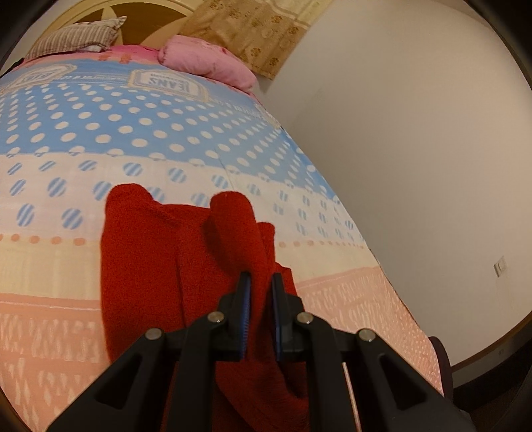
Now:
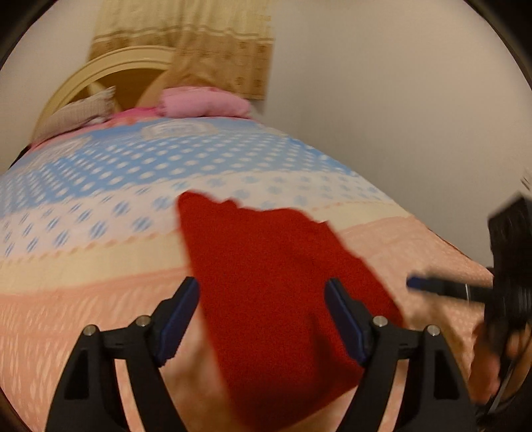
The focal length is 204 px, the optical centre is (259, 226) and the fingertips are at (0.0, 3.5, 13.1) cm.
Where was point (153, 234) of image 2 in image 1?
[78, 239]
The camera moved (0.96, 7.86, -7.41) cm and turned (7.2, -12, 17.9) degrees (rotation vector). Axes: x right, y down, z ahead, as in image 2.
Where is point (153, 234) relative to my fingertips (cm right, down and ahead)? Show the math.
In image 1: (78, 239)
Lens distortion: too large to triangulate
Estimated depth ≈ 25.1 cm
Right of the camera ≈ -14.6 cm
Down from the camera ≈ 1.1 cm
Offset = (right, down, depth) - fingertips = (-14.6, 1.1, 25.1) - (0.0, 3.5, 13.1) = (-14.6, -2.4, 12.0) cm
Between the fingers? no
